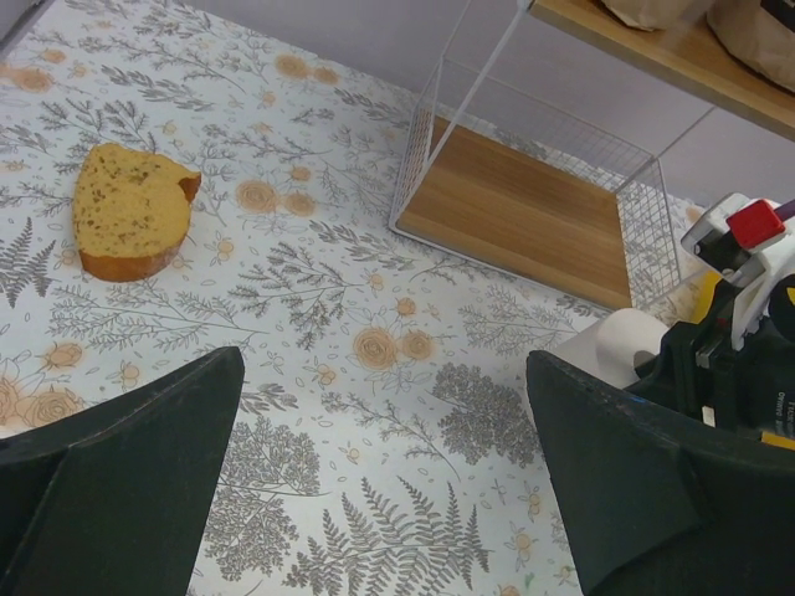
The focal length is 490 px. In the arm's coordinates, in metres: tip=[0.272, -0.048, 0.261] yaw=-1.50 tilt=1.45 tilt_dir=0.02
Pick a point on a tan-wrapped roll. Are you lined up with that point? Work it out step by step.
Tan-wrapped roll: pixel (754, 30)
Where the gripper would land if lowered vertically: (258, 498)
Error right in the image ≈ 0.261 m
Error up in the image ≈ 0.282 m
Image right, in the arm's axes = (cos(yaw), sin(yaw)) = (cos(-1.50), sin(-1.50)) = (0.071, -0.997)
Image up, in the arm's axes = (-sin(yaw), cos(yaw)) = (0.997, 0.071)
Move = error right · image right + error up · image up = 0.261 · (0.071, -0.997) + 0.282 · (0.997, 0.071) = (0.300, -0.240) m
Goal = tip + move = (0.272, -0.048) + (0.300, -0.240) = (0.572, -0.288) m
Length of the move = √(0.300² + (-0.240)²) = 0.384 m
Lined up (within 0.02 m)? 0.384 ≥ 0.02, so no
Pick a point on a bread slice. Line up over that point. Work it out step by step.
Bread slice: pixel (133, 195)
Where the gripper would land if lowered vertically: (258, 498)
Error right in the image ≈ -0.134 m
Error up in the image ≈ 0.214 m
Image right, in the arm's axes = (cos(yaw), sin(yaw)) = (cos(-1.50), sin(-1.50)) = (0.071, -0.997)
Image up, in the arm's axes = (-sin(yaw), cos(yaw)) = (0.997, 0.071)
Move = error right · image right + error up · image up = -0.134 · (0.071, -0.997) + 0.214 · (0.997, 0.071) = (0.204, 0.149) m
Goal = tip + move = (0.272, -0.048) + (0.204, 0.149) = (0.476, 0.101) m
Length of the move = √(0.204² + 0.149²) = 0.253 m
Lined up to begin with (within 0.02 m)? 0.253 ≥ 0.02, so no
